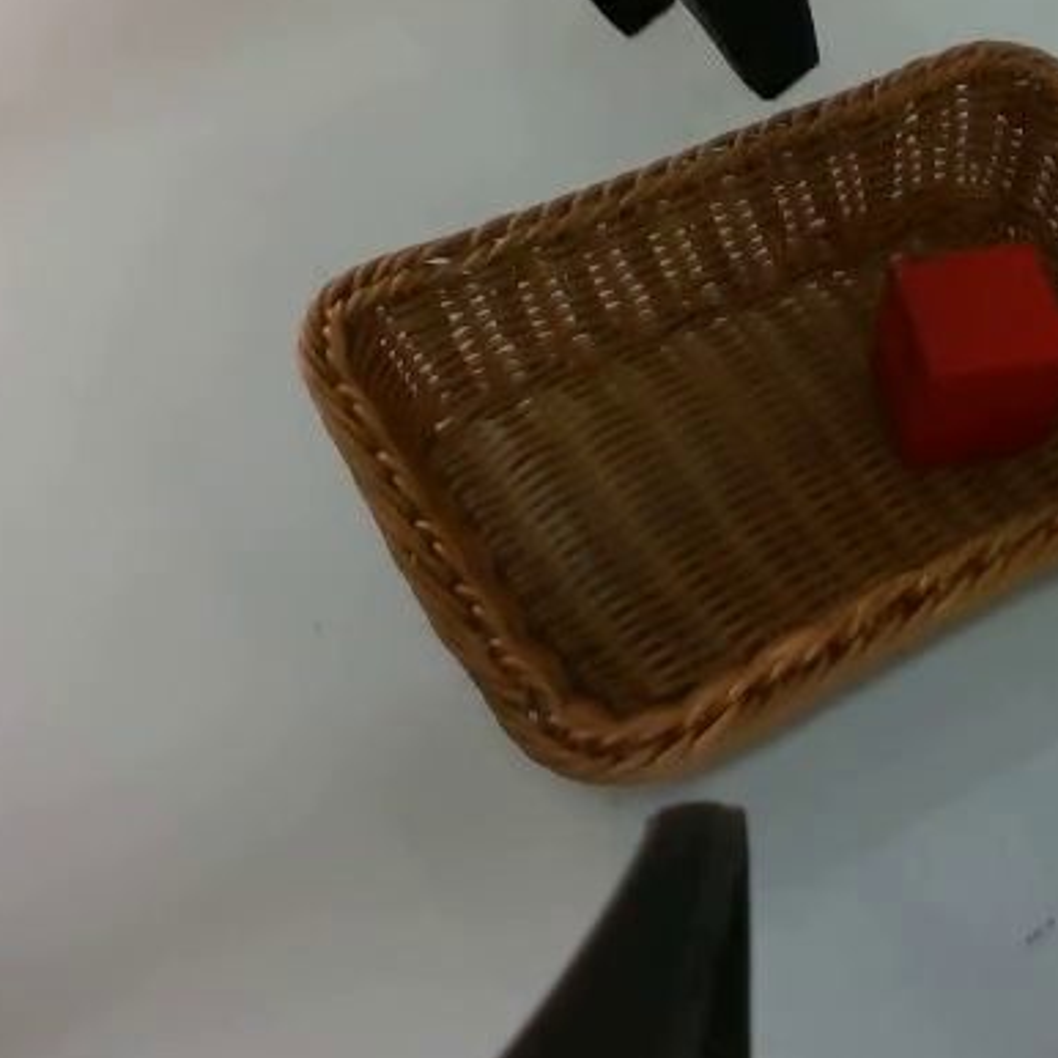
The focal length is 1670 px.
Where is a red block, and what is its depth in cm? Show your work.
Location: (974, 338)
Endpoints: (960, 253), (991, 457)
Span in pixels = sqrt((991 - 960)^2 + (457 - 253)^2) = 206 px
True span ≈ 6.8 cm
Distance = focal length * true span / span in pixels = 1670 * 6.8 / 206 = 55.1 cm
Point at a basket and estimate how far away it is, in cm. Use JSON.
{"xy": [596, 404], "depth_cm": 55.7}
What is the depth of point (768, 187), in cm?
57.1
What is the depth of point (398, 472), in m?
0.472
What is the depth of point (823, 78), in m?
0.681
